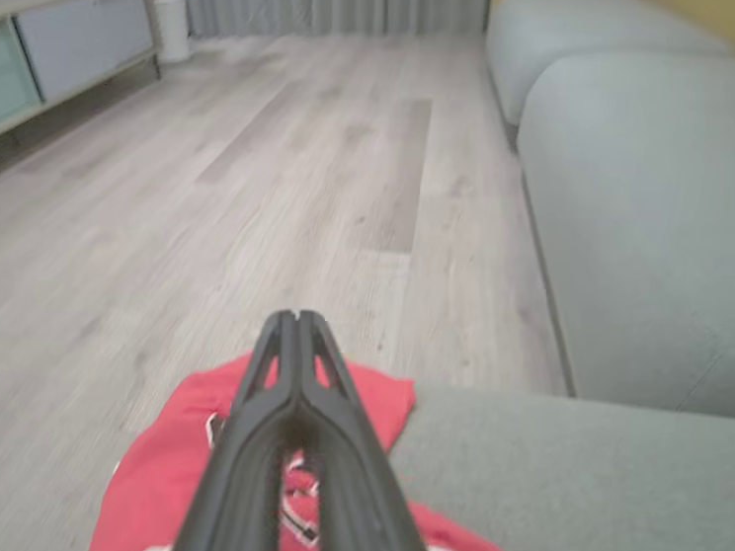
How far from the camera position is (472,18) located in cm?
323.9

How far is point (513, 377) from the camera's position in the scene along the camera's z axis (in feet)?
2.977

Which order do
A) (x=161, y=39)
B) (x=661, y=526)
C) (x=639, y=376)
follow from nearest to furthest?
(x=661, y=526), (x=639, y=376), (x=161, y=39)

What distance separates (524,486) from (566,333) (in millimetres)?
531

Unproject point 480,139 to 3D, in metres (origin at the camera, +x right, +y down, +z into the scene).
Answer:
(0.393, -0.481, 1.794)

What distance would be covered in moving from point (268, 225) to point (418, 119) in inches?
36.32

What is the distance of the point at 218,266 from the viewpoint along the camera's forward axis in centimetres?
116.6

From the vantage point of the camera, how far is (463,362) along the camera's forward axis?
3.055 ft

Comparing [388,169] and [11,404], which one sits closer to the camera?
[11,404]

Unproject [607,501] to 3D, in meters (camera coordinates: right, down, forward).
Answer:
(0.152, 0.145, 0.326)

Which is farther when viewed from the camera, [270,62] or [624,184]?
[270,62]

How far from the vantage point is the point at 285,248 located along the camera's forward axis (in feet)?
4.027

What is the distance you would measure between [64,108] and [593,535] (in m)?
2.702

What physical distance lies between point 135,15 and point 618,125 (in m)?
2.323

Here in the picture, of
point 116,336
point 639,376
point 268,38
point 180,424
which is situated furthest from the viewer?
point 268,38

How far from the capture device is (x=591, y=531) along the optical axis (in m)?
0.306

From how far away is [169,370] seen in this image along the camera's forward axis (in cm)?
88.8

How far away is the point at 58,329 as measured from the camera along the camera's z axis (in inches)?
38.17

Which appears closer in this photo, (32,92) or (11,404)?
(11,404)

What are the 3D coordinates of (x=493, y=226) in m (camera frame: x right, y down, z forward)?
(0.322, -0.127, 1.320)

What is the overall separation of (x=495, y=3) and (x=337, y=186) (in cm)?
160.1

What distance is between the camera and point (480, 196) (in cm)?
145.4

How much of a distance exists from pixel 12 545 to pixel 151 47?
252.8cm
